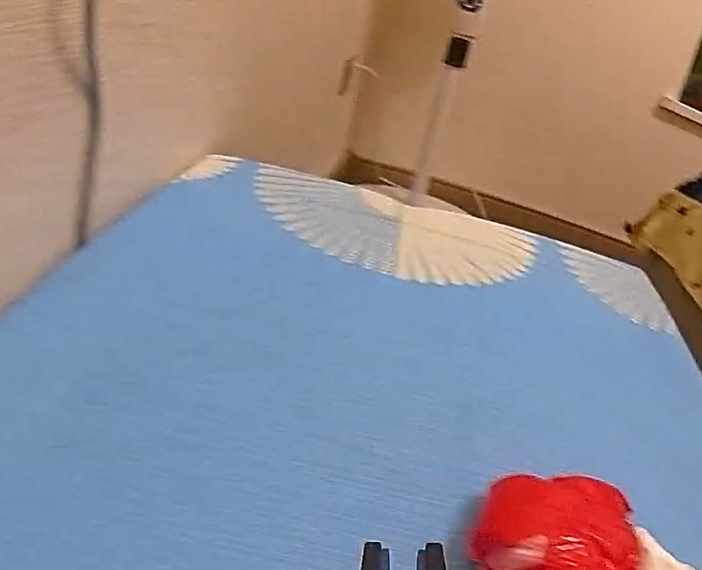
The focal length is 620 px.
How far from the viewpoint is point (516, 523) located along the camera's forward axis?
0.742ft

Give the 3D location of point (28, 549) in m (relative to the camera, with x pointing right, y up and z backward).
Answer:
(-0.124, -0.092, -0.192)

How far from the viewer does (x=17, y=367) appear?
0.276 metres

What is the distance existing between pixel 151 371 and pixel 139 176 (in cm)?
22.0

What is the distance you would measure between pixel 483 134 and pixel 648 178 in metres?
0.460

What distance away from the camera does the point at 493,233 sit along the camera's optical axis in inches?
22.41

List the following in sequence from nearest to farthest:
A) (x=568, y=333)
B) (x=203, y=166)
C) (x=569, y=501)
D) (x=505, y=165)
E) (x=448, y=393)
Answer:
(x=569, y=501)
(x=448, y=393)
(x=568, y=333)
(x=203, y=166)
(x=505, y=165)

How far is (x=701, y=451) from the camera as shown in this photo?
0.333m

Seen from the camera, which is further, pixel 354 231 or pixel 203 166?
pixel 203 166

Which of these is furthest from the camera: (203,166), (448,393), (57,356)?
(203,166)

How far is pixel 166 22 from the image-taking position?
41.9cm

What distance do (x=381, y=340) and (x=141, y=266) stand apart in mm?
163

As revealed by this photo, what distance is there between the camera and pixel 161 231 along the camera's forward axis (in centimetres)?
43.4

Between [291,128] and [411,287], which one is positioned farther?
[291,128]

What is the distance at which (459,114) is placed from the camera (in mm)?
1511

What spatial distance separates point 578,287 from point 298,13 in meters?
0.516

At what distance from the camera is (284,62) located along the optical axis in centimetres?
78.4

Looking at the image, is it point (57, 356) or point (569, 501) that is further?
point (57, 356)

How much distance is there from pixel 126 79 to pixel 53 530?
0.994 feet

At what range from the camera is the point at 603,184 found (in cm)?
153.5

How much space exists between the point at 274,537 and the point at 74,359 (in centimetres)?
14.4

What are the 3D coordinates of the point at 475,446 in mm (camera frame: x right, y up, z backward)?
(64, -82, -304)

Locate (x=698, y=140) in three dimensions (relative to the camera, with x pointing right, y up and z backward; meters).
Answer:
(0.904, 0.429, -1.433)
